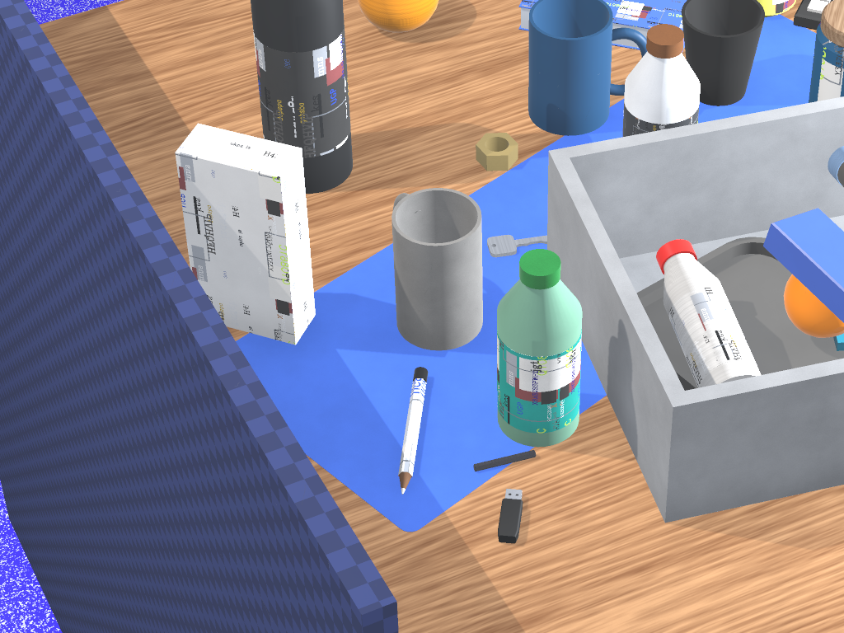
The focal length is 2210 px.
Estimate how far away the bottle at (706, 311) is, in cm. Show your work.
True size ≈ 4.6 cm
Edges: (672, 326), (728, 302)
Apparent size = sqrt((728 - 672)^2 + (326 - 302)^2) = 61 px
Distance = focal length * true size / apparent size = 2210 * 4.6 / 61 = 166.7 cm
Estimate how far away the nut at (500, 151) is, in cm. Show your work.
True size ≈ 3.7 cm
Edges: (475, 151), (518, 151)
Apparent size = 518 - 475 = 43 px
Distance = focal length * true size / apparent size = 2210 * 3.7 / 43 = 190.2 cm
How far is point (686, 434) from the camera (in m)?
1.566
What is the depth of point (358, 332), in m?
1.785
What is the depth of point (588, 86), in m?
1.933
